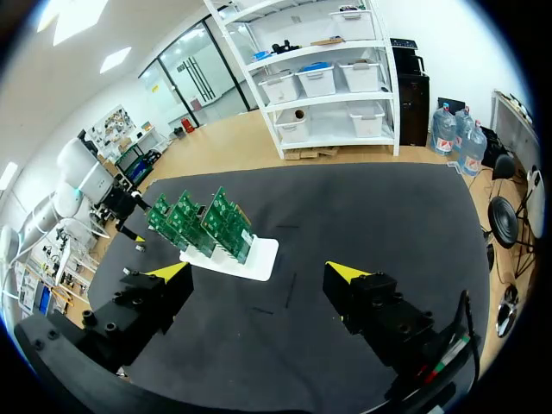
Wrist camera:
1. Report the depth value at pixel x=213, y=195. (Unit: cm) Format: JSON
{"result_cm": 49.0}
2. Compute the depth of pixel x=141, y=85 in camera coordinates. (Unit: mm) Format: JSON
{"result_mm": 3145}
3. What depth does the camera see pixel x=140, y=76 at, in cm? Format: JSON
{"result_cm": 300.7}
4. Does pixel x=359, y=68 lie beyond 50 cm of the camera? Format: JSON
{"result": true}
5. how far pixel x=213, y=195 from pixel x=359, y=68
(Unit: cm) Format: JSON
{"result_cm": 126.0}
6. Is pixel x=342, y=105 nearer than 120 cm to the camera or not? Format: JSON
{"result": false}
